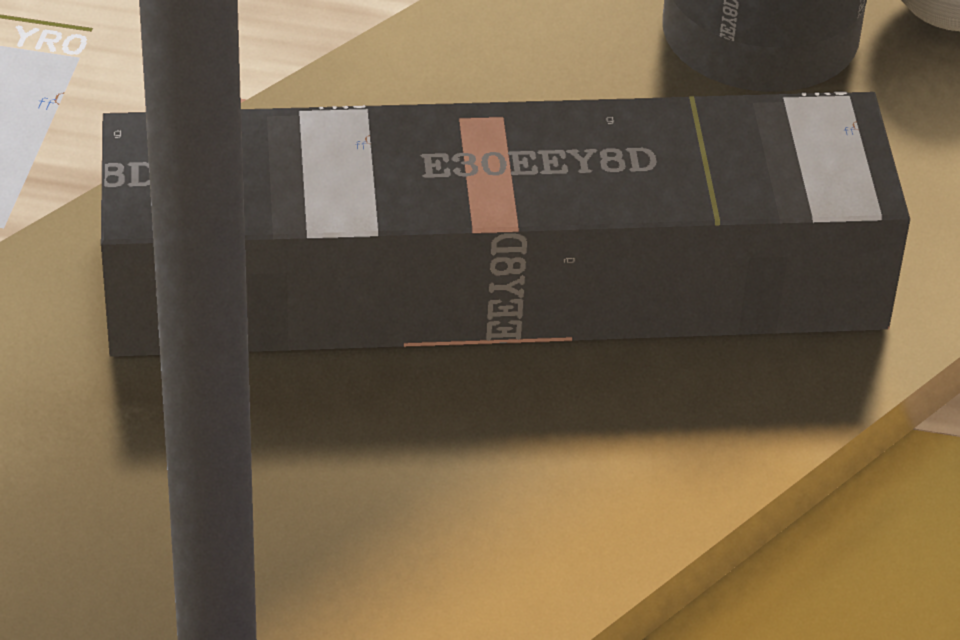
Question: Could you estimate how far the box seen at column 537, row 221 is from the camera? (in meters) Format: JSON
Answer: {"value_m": 0.658}

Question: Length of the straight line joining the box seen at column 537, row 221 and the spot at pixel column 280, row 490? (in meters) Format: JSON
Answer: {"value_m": 0.085}

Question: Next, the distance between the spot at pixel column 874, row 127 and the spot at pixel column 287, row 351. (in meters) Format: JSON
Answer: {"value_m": 0.150}

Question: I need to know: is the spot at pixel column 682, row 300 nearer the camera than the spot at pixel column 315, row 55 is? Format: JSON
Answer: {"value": true}

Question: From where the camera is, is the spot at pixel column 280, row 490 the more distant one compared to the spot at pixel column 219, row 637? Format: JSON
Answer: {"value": true}

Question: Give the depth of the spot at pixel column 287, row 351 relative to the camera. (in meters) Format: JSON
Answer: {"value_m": 0.679}

